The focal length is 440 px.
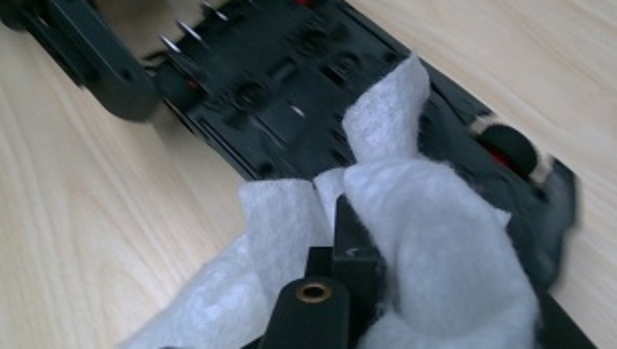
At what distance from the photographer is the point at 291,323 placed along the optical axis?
0.208 ft

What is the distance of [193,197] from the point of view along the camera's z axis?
0.542 ft

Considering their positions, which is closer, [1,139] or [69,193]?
[69,193]

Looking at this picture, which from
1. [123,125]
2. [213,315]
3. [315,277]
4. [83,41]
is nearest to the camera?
[315,277]

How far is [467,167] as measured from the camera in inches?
3.98

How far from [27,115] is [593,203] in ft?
0.759

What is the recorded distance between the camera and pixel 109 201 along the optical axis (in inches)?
6.70

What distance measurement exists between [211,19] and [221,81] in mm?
27

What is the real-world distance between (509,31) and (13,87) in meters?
0.228

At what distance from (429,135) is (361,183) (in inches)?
1.28

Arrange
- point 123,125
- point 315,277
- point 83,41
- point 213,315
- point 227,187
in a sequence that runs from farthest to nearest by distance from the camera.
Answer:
point 123,125
point 227,187
point 83,41
point 213,315
point 315,277

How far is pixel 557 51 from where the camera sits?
0.175m

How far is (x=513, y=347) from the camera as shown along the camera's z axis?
0.058 metres

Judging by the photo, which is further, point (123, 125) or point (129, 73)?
point (123, 125)

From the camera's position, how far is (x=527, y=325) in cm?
6.0

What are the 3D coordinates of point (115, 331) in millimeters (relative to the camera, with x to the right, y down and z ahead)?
(-61, 50, 142)

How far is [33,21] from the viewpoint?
141 mm

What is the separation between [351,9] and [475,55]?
61mm

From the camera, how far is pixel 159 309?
0.469 feet

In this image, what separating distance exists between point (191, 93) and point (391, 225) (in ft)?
0.310

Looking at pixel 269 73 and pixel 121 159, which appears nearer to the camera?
pixel 269 73

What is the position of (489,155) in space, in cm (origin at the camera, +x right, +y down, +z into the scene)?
(4.4, -0.5, 10.1)

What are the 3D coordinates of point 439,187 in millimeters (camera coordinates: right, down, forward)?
(25, 2, 79)
